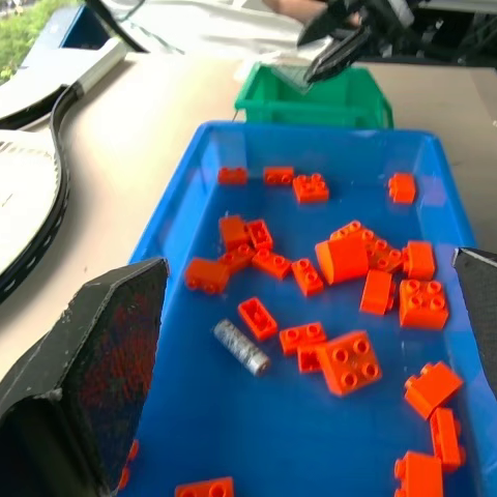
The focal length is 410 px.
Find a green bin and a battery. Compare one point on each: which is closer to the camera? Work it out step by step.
Green bin: at (352, 88), depth ≈ 44.4 cm
Battery: at (256, 361), depth ≈ 25.4 cm
Compare the depths: 25.4 < 44.4
Closer to the camera: battery
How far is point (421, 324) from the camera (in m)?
0.278
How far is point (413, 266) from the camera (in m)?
0.301
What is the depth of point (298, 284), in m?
0.309
